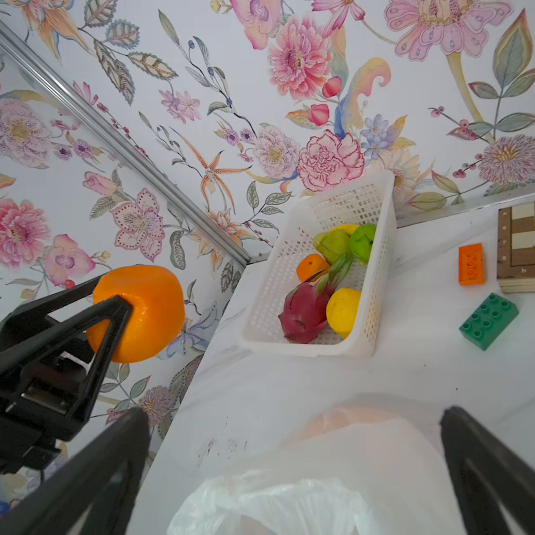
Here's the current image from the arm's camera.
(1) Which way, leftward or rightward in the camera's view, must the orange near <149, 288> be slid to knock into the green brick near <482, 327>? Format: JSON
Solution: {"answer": "rightward"}
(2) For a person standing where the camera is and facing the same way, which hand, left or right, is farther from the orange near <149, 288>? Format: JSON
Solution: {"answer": "right"}
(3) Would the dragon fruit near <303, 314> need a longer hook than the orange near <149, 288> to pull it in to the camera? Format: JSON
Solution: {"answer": "yes"}
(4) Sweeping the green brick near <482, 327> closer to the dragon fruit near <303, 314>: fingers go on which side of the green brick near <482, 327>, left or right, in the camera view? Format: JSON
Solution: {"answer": "right"}
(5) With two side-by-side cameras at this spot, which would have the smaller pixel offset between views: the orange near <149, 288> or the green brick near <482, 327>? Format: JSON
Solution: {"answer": "the green brick"}
